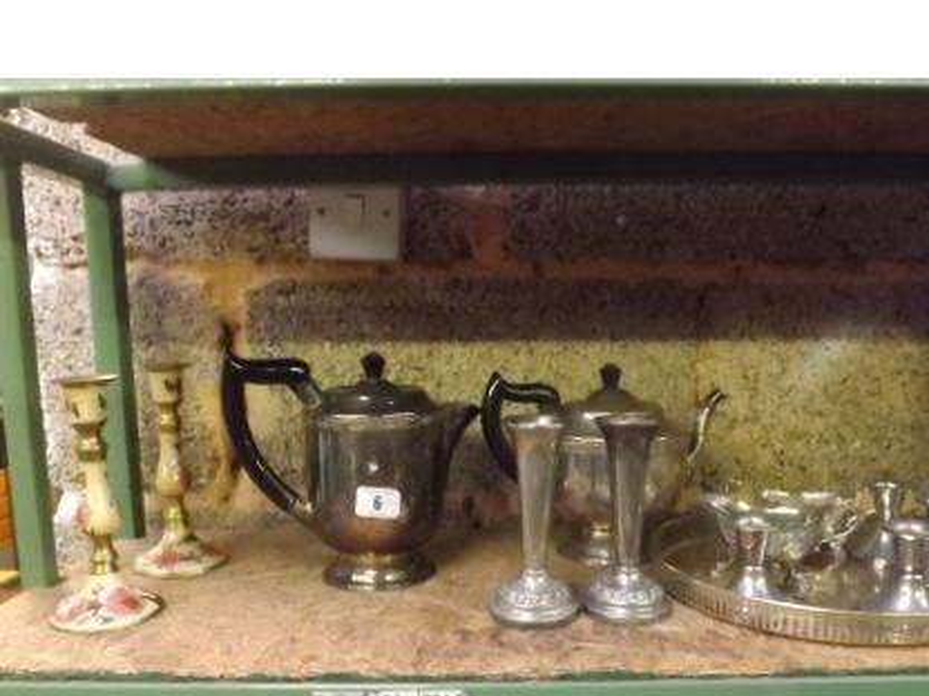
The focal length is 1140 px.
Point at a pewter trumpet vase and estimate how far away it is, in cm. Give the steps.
Location: (628, 527)
Edges: (626, 623), (628, 413)
Apparent size = √((628 - 626)² + (623 - 413)²) = 210 px
Real size ≈ 15.8 cm
Depth = focal length × real size / apparent size = 1140 × 15.8 / 210 = 85.8 cm
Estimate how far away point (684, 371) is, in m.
1.127
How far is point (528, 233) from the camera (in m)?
1.111
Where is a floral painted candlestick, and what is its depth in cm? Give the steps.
Location: (97, 525)
Edges: (85, 375), (106, 630)
Apparent size = √((106 - 85)² + (630 - 375)²) = 256 px
Real size ≈ 19.2 cm
Depth = focal length × real size / apparent size = 1140 × 19.2 / 256 = 85.5 cm
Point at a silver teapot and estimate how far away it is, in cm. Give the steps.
Location: (356, 465)
Edges: (228, 351), (434, 569)
Apparent size = √((434 - 228)² + (569 - 351)²) = 300 px
Real size ≈ 23.4 cm
Depth = focal length × real size / apparent size = 1140 × 23.4 / 300 = 88.9 cm
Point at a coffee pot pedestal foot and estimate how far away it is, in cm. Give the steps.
Location: (378, 572)
Edges: (324, 574), (434, 567)
Apparent size = √((434 - 324)² + (574 - 567)²) = 110 px
Real size ≈ 8.9 cm
Depth = focal length × real size / apparent size = 1140 × 8.9 / 110 = 92.2 cm
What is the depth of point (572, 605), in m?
0.866
